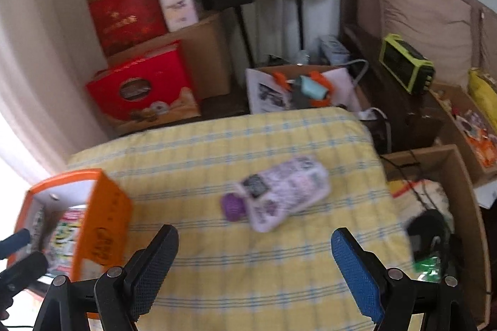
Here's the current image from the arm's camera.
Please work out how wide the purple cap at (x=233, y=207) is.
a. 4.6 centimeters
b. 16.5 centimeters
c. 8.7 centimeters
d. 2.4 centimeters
d
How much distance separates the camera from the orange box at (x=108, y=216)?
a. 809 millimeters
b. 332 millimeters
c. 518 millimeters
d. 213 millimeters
d
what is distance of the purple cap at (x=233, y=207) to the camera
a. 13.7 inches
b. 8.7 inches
b
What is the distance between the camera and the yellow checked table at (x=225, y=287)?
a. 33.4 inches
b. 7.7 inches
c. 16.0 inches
b
